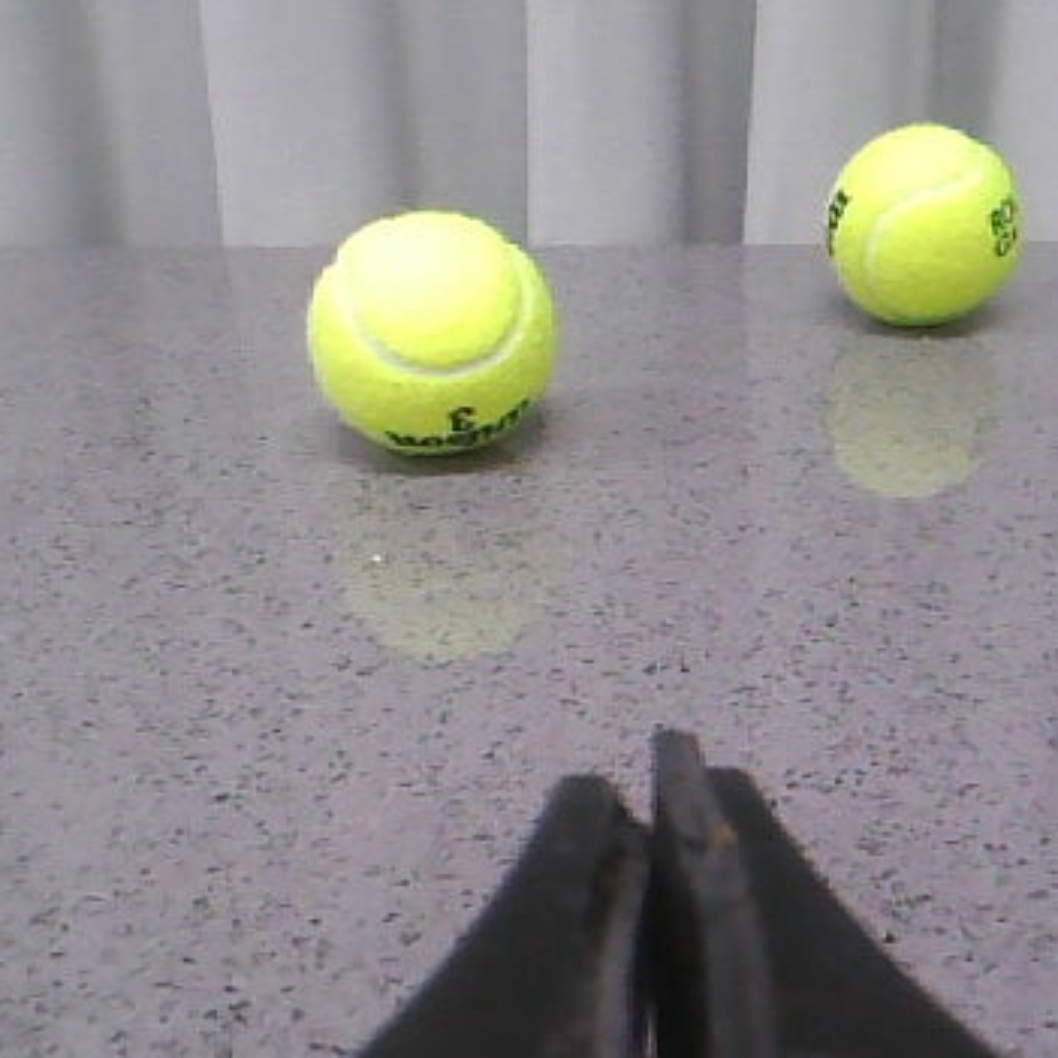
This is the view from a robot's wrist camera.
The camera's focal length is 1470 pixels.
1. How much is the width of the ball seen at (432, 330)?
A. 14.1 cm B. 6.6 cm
B. 6.6 cm
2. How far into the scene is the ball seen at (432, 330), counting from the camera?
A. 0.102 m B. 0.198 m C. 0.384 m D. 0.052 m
C. 0.384 m
